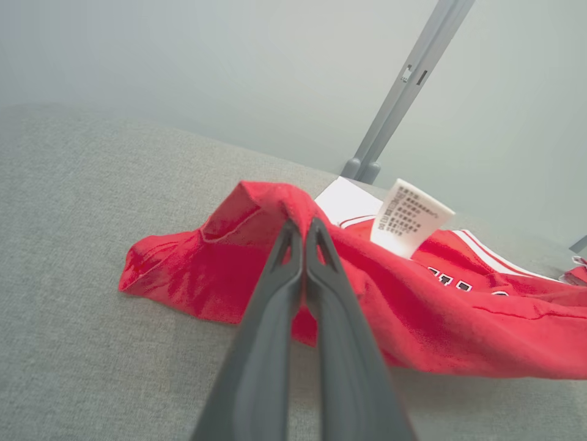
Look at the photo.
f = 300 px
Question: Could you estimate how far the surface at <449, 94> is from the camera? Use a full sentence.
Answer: The z-distance from the camera to the surface at <449, 94> is 61.5 centimetres.

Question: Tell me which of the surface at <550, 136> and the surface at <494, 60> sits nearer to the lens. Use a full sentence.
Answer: Looking at the surface at <550, 136> and the surface at <494, 60>, what sits nearer the lens is the surface at <494, 60>.

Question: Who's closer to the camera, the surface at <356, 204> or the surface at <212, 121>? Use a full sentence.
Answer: Of the surface at <212, 121> and the surface at <356, 204>, the one nearer the lens is the surface at <356, 204>.

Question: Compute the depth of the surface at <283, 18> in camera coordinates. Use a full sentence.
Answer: The camera sees the surface at <283, 18> at a depth of 53.0 centimetres.

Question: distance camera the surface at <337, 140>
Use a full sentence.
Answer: Seen from the camera, the surface at <337, 140> lies at a depth of 70.8 centimetres.

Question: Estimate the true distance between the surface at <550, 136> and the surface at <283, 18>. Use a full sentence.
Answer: The real-world distance between the surface at <550, 136> and the surface at <283, 18> is approximately 66.3 centimetres.

